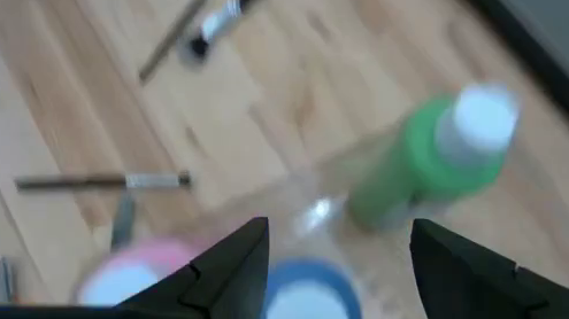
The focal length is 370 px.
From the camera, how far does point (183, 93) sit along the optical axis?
33.1 centimetres

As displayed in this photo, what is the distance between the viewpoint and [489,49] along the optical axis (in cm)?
35.4

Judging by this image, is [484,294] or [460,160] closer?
[484,294]

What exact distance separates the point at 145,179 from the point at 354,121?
0.591 feet

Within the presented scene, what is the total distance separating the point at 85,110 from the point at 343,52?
0.23 m

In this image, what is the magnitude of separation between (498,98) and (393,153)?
5.8 centimetres

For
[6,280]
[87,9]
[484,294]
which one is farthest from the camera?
[87,9]

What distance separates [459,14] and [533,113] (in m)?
0.12

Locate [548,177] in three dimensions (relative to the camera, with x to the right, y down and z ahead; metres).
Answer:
(0.233, 0.016, 0.315)

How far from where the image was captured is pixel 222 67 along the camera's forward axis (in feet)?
1.11

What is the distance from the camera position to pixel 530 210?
305 mm

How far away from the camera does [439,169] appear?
0.541ft

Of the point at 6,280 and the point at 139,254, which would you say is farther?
the point at 6,280

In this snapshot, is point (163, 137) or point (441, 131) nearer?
point (441, 131)

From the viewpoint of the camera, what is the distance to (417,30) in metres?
0.36

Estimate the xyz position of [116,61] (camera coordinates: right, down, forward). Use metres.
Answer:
(-0.147, -0.086, 0.338)

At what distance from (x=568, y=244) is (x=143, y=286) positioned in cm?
33.3

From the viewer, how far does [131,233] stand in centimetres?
29.1

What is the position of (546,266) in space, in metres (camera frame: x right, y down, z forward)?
(0.215, 0.088, 0.290)

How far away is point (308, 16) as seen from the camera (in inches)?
14.18

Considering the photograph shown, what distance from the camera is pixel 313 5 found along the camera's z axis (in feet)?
1.20

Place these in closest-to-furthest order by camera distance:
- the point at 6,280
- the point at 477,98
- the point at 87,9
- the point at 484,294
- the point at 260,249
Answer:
1. the point at 484,294
2. the point at 260,249
3. the point at 477,98
4. the point at 6,280
5. the point at 87,9

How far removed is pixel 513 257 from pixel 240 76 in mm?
277
